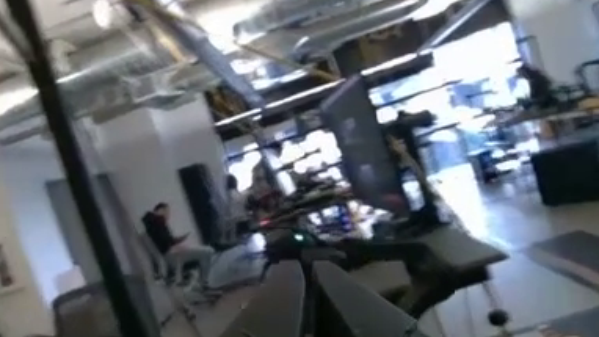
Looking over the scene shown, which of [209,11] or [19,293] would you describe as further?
[19,293]

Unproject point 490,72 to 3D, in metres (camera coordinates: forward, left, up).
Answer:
(5.416, -1.949, 0.978)

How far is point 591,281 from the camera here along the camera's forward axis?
127.20 inches

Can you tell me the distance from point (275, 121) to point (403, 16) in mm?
1736

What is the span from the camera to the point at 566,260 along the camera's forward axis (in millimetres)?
3608

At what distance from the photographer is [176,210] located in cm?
549.3

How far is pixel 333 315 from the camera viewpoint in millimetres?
86

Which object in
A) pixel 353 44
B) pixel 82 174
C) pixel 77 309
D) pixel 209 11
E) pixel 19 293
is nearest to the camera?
pixel 82 174

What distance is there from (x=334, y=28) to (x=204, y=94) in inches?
61.14

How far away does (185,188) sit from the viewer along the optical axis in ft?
18.040

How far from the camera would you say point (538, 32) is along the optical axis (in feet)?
17.171

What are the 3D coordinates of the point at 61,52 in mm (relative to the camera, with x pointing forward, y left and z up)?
(4428, 2129, 1038)

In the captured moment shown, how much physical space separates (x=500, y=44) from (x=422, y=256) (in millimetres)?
4690

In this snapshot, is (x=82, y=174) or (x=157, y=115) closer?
(x=82, y=174)

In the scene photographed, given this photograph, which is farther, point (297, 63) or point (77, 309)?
point (297, 63)

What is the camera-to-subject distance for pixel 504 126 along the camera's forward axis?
5.373 m

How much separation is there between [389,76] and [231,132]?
1817 millimetres

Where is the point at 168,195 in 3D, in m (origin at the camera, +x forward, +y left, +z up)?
(5.497, 1.450, -0.296)

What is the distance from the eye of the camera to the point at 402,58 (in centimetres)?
560.2

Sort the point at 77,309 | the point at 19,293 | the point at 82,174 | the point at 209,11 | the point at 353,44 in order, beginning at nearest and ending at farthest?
the point at 82,174 → the point at 77,309 → the point at 209,11 → the point at 19,293 → the point at 353,44

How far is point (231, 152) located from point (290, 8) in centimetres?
164.2

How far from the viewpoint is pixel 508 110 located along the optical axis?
5346 mm

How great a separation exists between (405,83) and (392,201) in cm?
456.2
